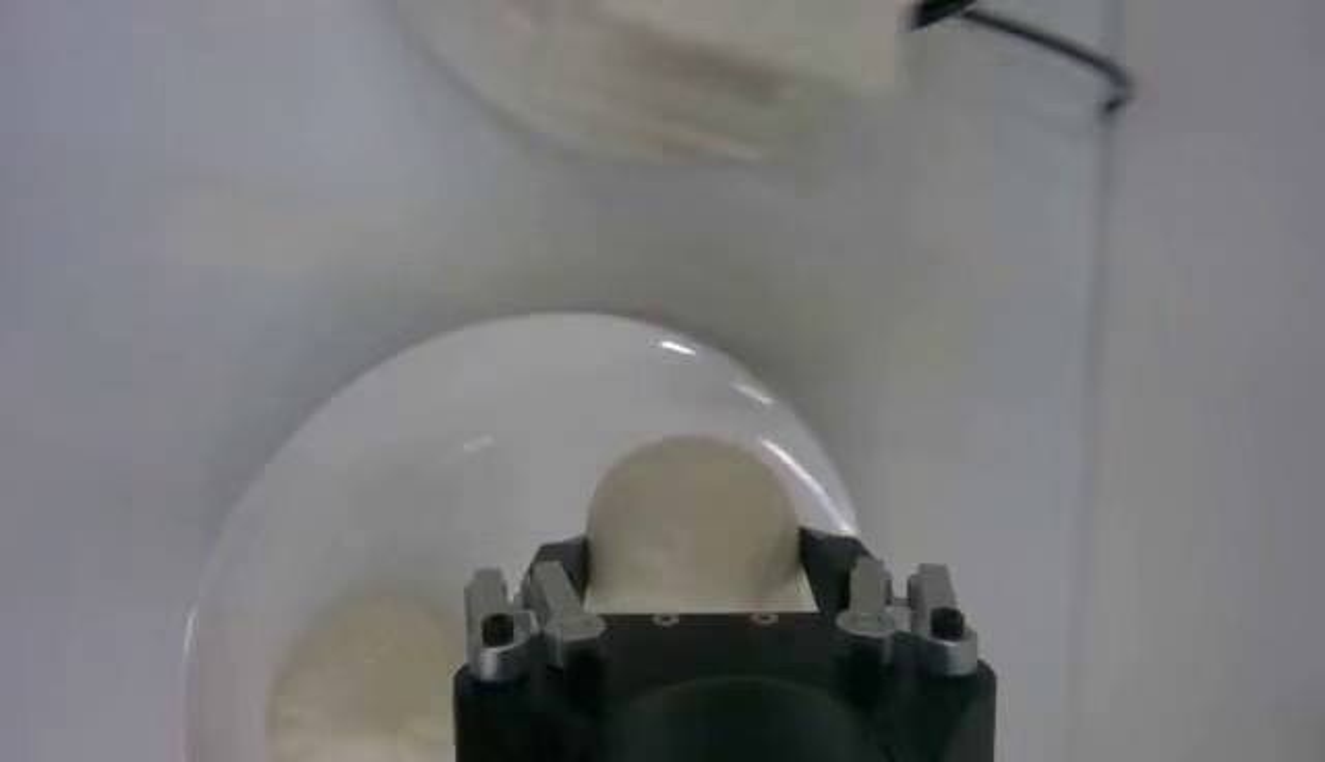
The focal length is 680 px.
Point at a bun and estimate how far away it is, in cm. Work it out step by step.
Position in the image: (690, 522)
Edges: (587, 526), (798, 522)
Size in the image = sqrt((798 - 587)**2 + (526 - 522)**2) = 211 px
True size ~ 7.2 cm
Distance = focal length * true size / size in the image = 680 * 7.2 / 211 = 23.2 cm
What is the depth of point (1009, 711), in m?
0.405
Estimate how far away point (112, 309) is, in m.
0.280
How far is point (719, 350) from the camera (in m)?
0.359
